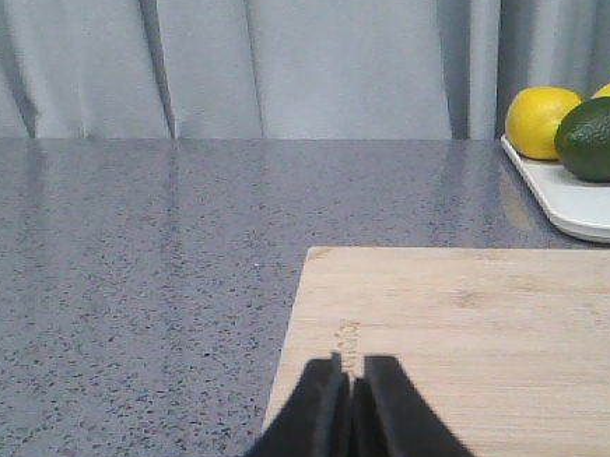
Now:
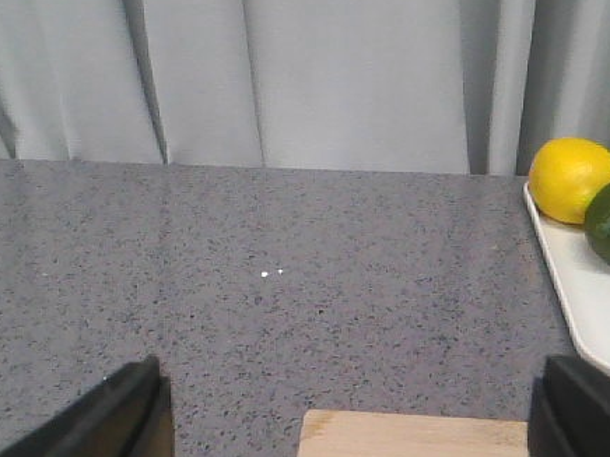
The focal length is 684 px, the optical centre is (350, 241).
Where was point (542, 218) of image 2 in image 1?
[520, 157]
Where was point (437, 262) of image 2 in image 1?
[424, 186]
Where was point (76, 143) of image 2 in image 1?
[91, 122]
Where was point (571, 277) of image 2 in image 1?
[546, 185]
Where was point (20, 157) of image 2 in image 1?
[39, 136]
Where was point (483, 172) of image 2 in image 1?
[465, 137]
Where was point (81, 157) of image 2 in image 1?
[96, 134]
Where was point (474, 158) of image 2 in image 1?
[456, 127]
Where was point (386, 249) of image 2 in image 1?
[378, 180]
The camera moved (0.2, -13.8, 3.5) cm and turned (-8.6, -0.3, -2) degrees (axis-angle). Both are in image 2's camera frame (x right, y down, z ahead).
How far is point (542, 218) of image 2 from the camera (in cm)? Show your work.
Same point in image 1: (520, 157)
Lens distortion: small
With the camera's turn undone = (520, 157) rotated by (8.6, 0.3, 2) degrees = (534, 56)
Shift in y = 56 - 218 = -162 px
Pixels from centre = 56 - 241 = -185 px
Depth = (focal length * move down - pixels from centre * move ahead) / shift = (684 * (-13.8) - (-185) * 3.5) / (-162) = (-9439.2 - (-647.5)) / (-162) = -8791.7 / (-162) = 54.3 cm
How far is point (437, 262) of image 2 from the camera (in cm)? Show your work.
Same point in image 1: (424, 186)
Lens distortion: small
With the camera's turn undone = (424, 186) rotated by (8.6, 0.3, 2) degrees = (433, 83)
Shift in y = 83 - 262 = -179 px
Pixels from centre = 83 - 241 = -158 px
Depth = (focal length * move down - pixels from centre * move ahead) / shift = (684 * (-13.8) - (-158) * 3.5) / (-179) = (-9439.2 - (-553)) / (-179) = -8886.2 / (-179) = 49.6 cm
